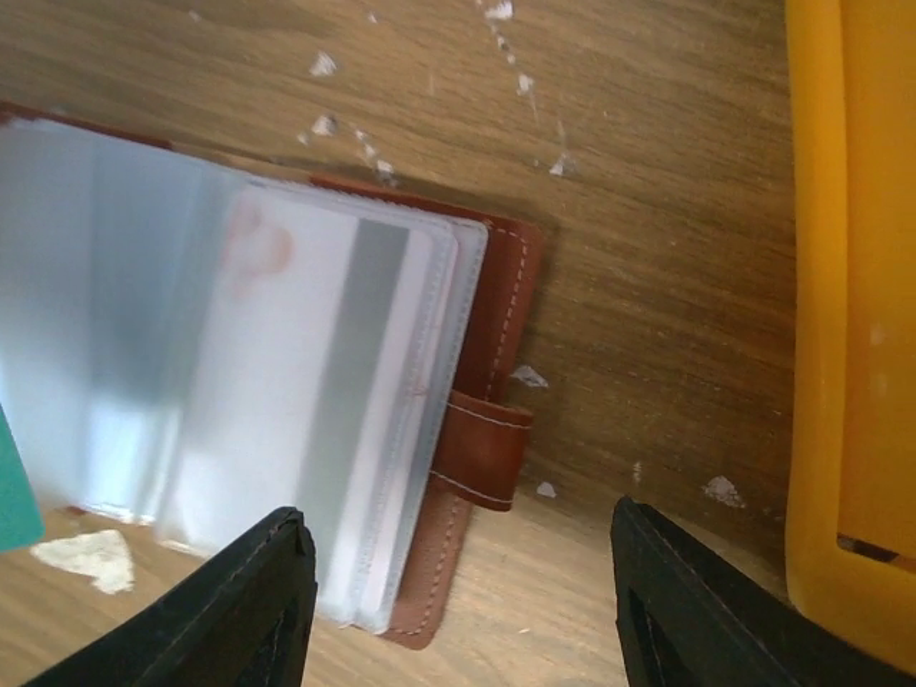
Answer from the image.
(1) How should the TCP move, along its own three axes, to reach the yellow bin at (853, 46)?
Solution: 2.3 inches to the right / 3.0 inches up / 0.9 inches forward
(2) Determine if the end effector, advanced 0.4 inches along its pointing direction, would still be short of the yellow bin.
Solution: yes
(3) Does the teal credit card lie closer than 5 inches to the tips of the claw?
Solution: yes
